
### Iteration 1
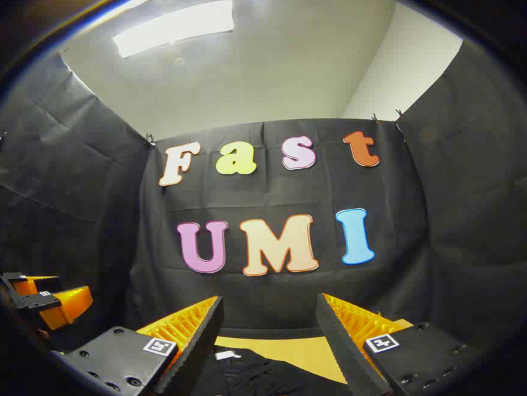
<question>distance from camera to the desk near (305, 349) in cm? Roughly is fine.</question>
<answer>Roughly 51 cm from the viewpoint.</answer>
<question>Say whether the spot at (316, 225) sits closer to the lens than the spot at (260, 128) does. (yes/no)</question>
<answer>yes</answer>

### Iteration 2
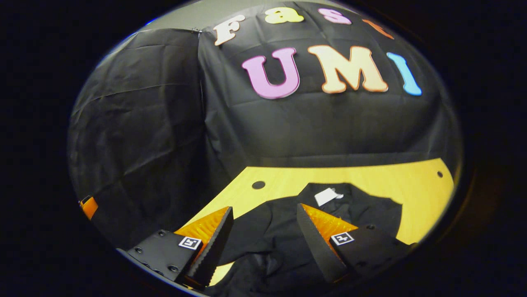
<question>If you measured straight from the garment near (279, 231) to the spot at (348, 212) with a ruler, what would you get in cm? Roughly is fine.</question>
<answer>Somewhere around 18 cm.</answer>
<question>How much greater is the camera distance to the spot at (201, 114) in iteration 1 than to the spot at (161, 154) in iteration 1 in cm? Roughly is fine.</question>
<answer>The spot at (201, 114) in iteration 1 sits 99 cm further back.</answer>
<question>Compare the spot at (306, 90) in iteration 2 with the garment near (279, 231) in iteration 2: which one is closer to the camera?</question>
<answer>The garment near (279, 231) in iteration 2 is closest.</answer>
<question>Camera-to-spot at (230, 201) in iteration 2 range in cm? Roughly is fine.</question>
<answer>The spot at (230, 201) in iteration 2 sits about 44 cm away.</answer>
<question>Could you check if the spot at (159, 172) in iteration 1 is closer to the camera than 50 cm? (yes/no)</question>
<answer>no</answer>
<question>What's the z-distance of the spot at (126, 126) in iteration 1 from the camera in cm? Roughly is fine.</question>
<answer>99 cm or so.</answer>
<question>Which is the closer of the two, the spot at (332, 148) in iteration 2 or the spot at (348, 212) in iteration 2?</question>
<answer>The spot at (348, 212) in iteration 2.</answer>
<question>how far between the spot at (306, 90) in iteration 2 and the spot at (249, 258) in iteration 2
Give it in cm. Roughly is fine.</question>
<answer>That's roughly 72 cm.</answer>
